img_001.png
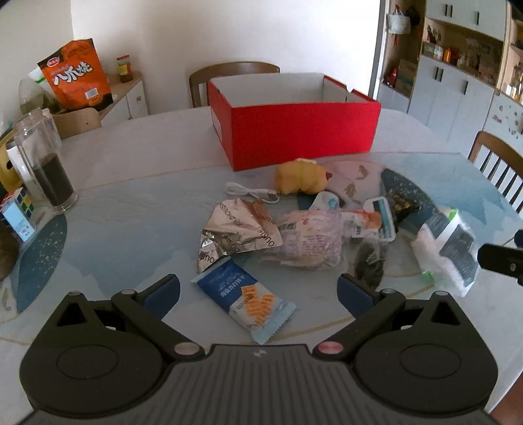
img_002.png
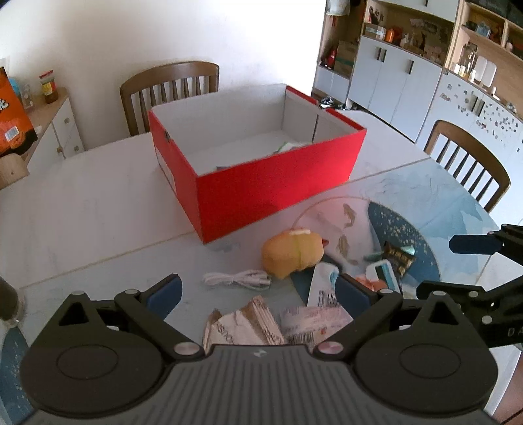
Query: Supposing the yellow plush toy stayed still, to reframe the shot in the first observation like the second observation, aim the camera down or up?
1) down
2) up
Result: 2)
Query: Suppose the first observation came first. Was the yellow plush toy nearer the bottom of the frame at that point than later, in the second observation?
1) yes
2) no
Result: 2)
